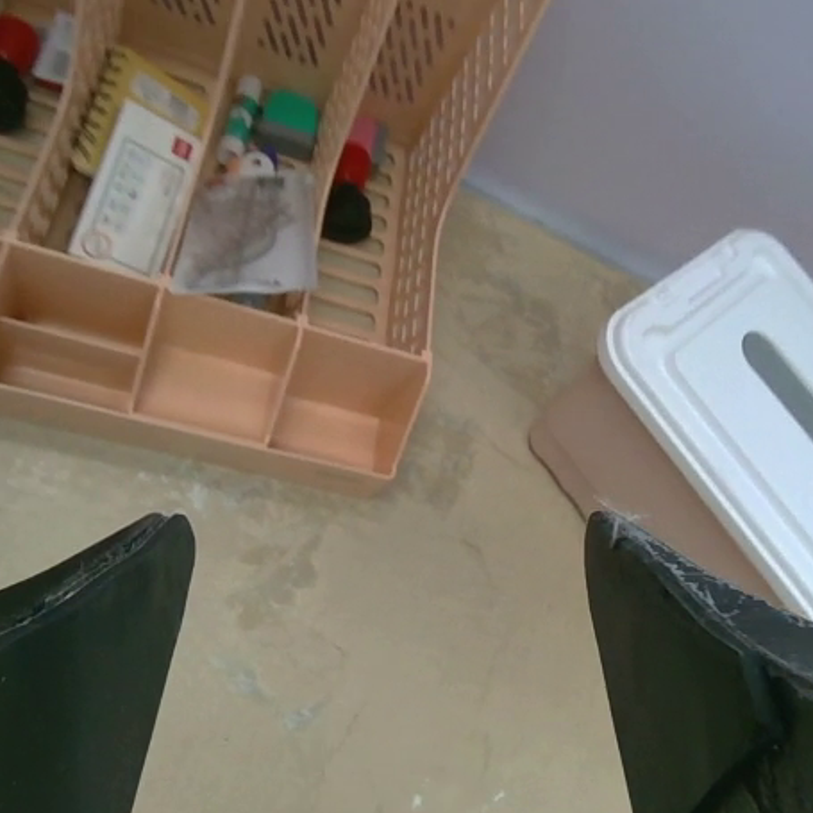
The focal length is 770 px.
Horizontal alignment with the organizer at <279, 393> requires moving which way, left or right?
Left.
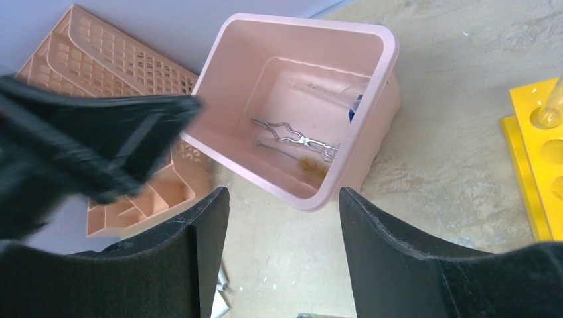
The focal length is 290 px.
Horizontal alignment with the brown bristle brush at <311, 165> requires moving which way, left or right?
Right.
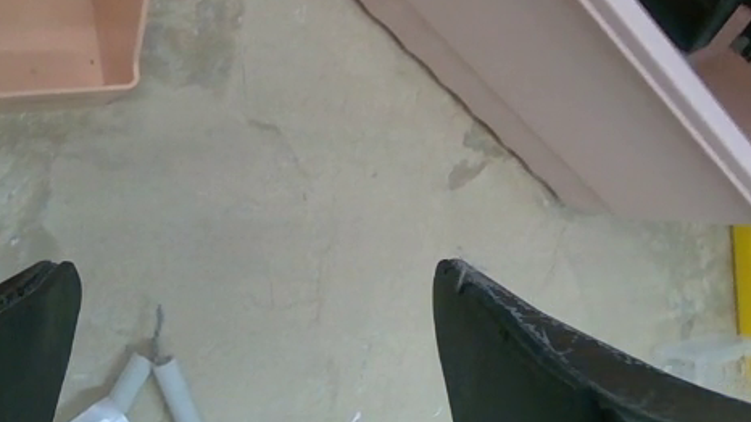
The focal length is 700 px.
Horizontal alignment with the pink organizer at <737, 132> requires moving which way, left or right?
Right.
